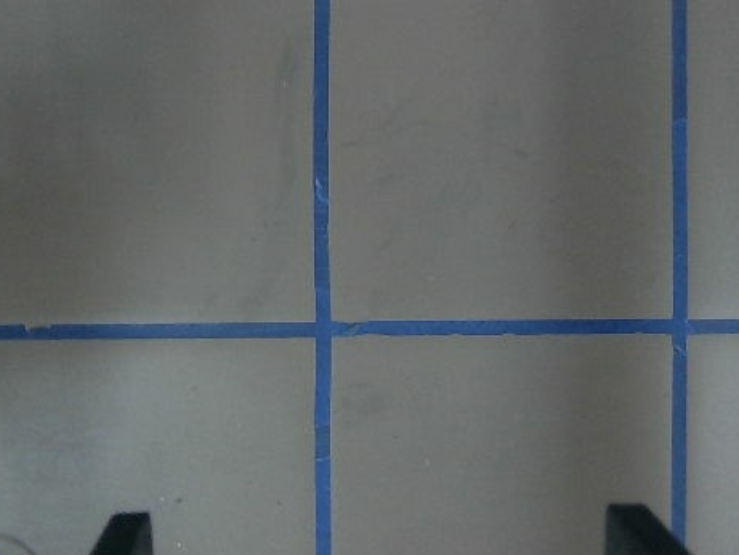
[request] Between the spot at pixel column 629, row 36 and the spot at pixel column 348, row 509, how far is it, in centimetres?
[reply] Approximately 36.1 cm
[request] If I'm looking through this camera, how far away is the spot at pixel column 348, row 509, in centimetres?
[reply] Approximately 49.3 cm
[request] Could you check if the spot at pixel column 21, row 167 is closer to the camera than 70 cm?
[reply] Yes
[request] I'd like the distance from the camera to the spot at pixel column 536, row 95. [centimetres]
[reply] Approximately 49.3 cm
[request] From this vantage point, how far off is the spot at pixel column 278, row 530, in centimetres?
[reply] Approximately 48.9 cm
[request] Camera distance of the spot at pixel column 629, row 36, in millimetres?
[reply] Approximately 499 mm
